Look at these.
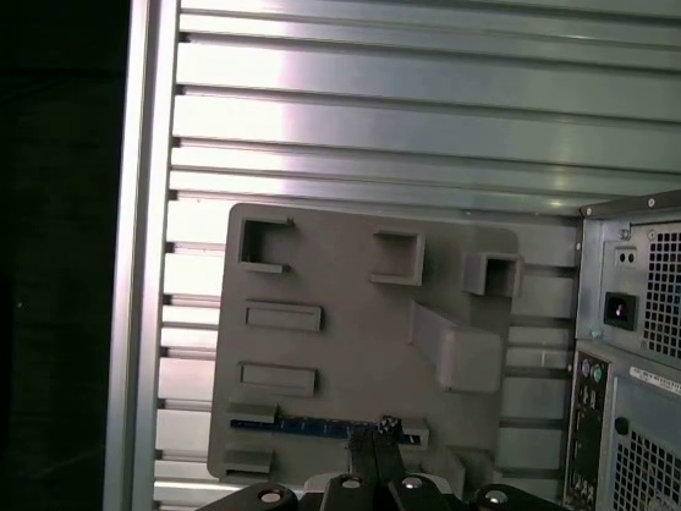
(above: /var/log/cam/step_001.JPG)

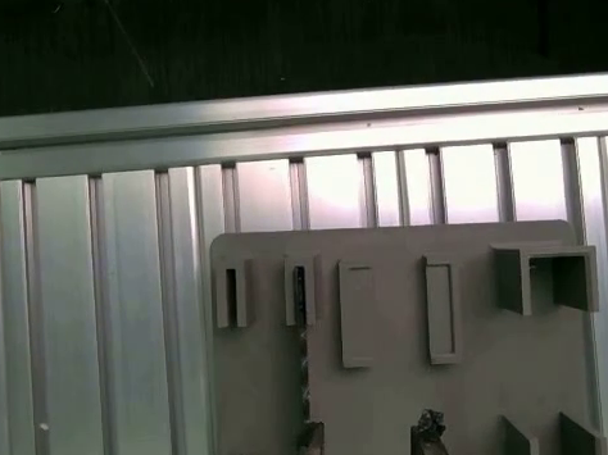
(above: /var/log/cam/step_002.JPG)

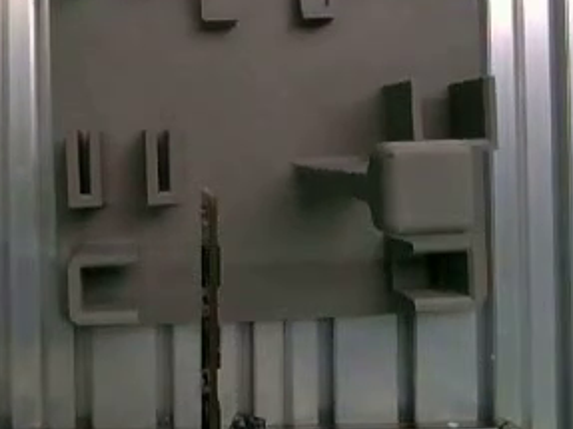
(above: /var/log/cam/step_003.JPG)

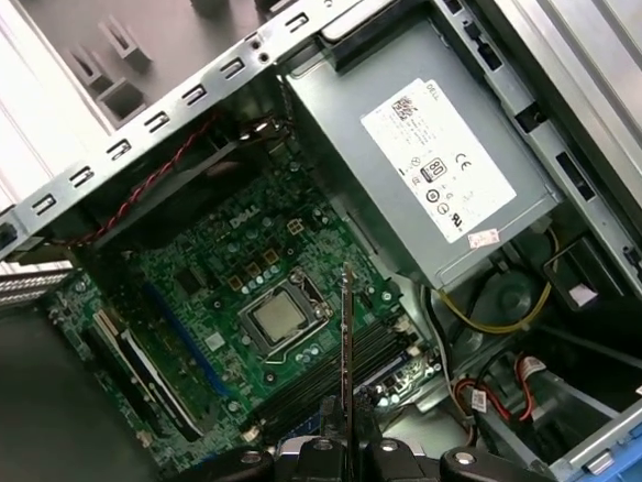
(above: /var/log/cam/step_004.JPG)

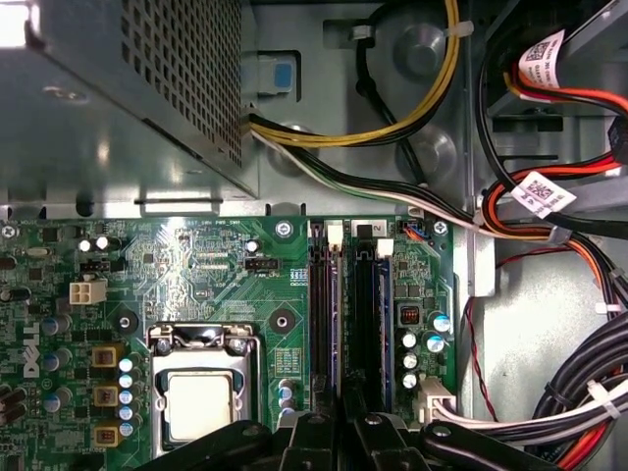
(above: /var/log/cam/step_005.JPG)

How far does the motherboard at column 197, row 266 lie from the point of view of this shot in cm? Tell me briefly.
18.4cm from the camera.
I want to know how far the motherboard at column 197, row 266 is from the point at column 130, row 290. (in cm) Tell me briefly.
I'd say 3.4cm.
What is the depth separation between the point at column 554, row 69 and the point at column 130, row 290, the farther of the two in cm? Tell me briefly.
About 6.3cm further away.
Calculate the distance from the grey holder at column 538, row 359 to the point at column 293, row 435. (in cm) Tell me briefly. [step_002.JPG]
Somewhere around 14.3cm.
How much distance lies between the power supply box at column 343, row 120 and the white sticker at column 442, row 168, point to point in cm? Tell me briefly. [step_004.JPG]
The distance is about 5.6cm.
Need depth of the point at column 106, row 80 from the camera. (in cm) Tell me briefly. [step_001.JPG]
About 114.0cm.
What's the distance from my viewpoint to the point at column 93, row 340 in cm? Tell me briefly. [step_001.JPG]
Depth: 114.9cm.
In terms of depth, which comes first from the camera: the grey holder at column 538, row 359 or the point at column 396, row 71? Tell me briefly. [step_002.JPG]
The grey holder at column 538, row 359.
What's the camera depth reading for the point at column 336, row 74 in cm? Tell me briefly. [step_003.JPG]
38.5cm or so.
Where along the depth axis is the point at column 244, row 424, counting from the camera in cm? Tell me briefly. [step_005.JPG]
The depth is 9.9cm.
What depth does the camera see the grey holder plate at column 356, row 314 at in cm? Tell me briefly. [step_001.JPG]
I'd say 36.2cm.
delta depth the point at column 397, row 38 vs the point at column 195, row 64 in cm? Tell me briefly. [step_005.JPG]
Around 9.4cm deeper.
